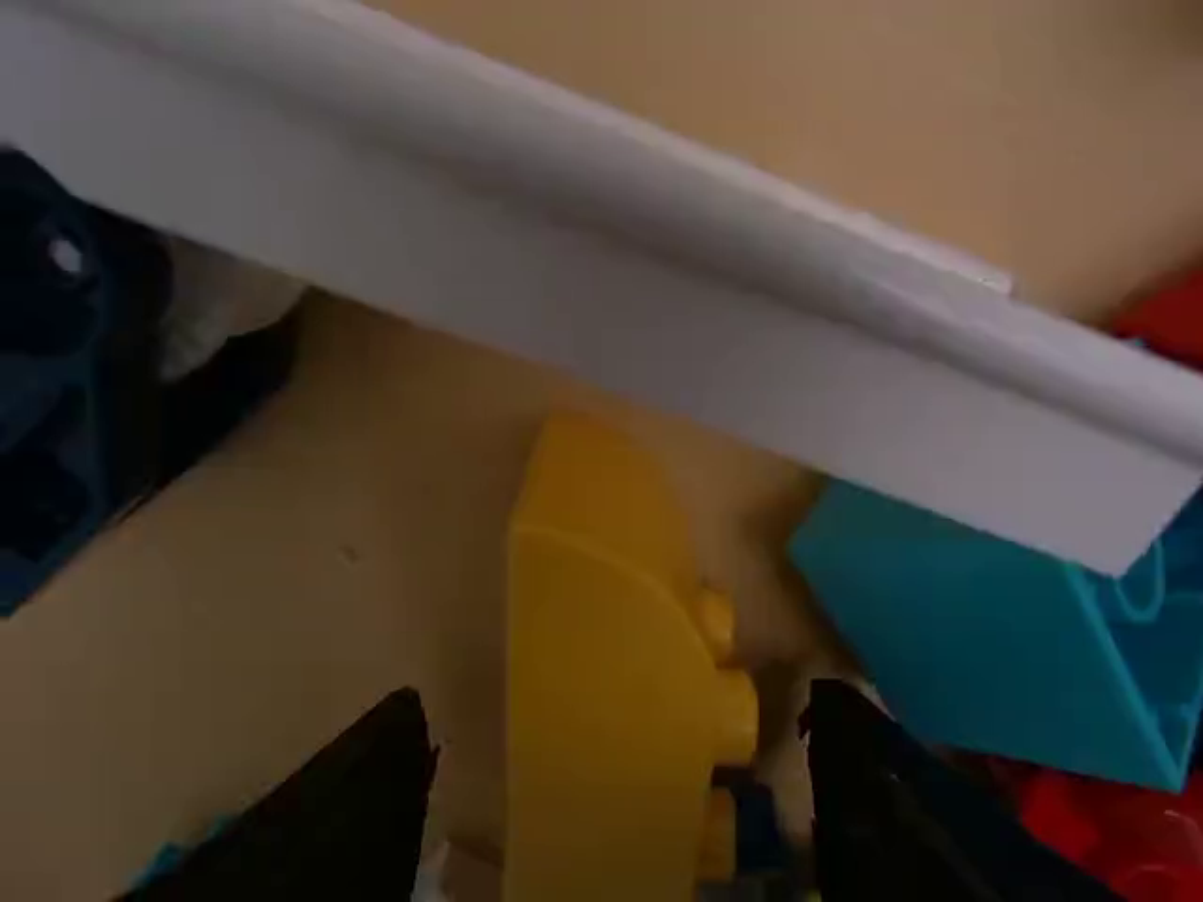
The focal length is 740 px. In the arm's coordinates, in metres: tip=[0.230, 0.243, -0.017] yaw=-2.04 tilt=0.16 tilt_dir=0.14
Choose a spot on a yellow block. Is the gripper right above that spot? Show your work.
Yellow block: at (593, 696)
Spot straight below the gripper: (621, 724)
Gap right in the image ≈ -0.001 m
Gap up in the image ≈ 0.021 m
Image right, in the arm's axes = (cos(yaw), sin(yaw)) = (cos(-2.04), sin(-2.04)) = (-0.452, -0.892)
Image up, in the arm's axes = (-sin(yaw), cos(yaw)) = (0.892, -0.452)
Move = gap right × image right + gap up × image up = -0.001 × (-0.452, -0.892) + 0.021 × (0.892, -0.452) = (0.019, -0.009) m
Goal = tip + move = (0.230, 0.243) + (0.019, -0.009) = (0.249, 0.234) m
Length of the move = √(0.019² + (-0.009)²) = 0.021 m
Lined up (within 0.02 m)? 0.021 ≥ 0.02, so no
